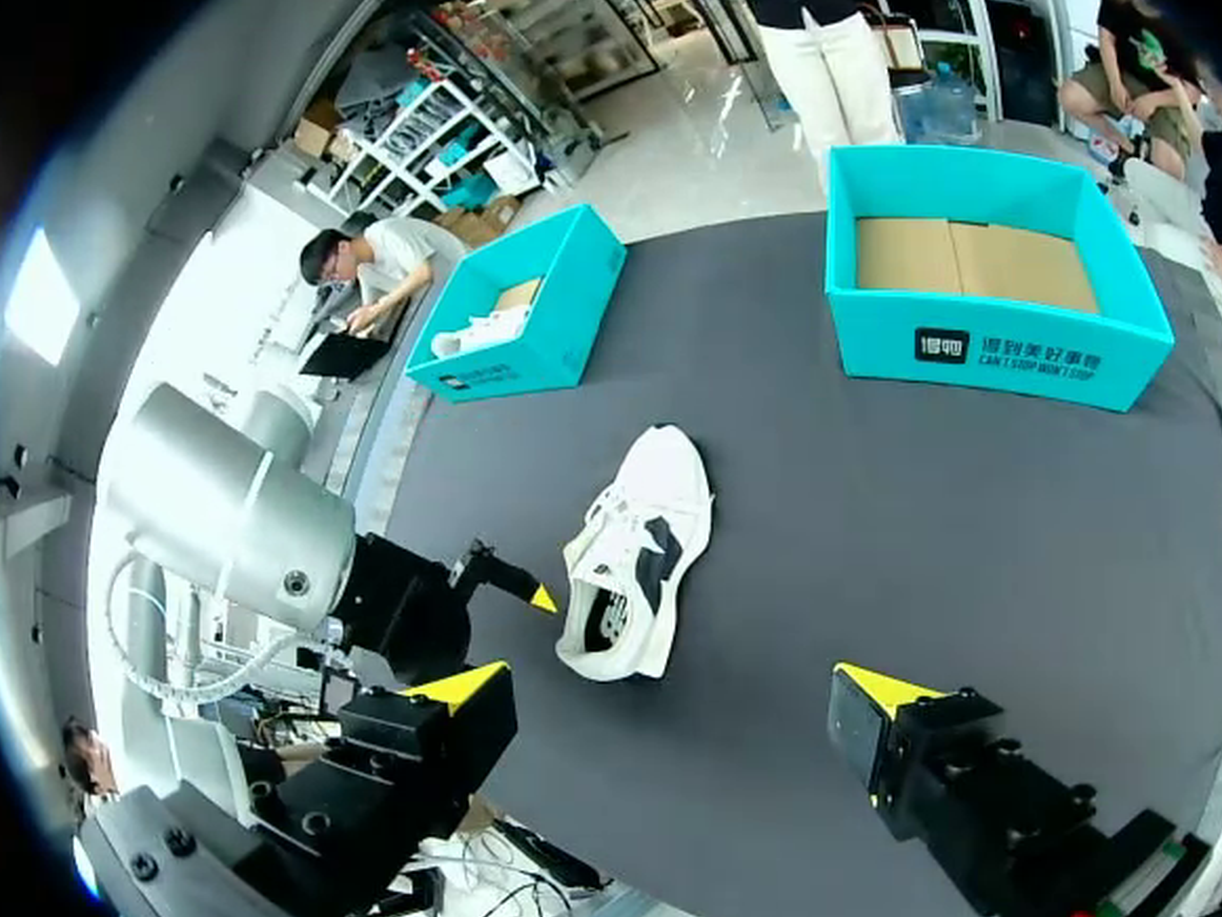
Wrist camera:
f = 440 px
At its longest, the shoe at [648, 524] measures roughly 0.28 m.
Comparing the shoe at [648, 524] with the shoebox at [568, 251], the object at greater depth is the shoebox.
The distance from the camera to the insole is 0.46 m.
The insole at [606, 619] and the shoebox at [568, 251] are 0.54 m apart.
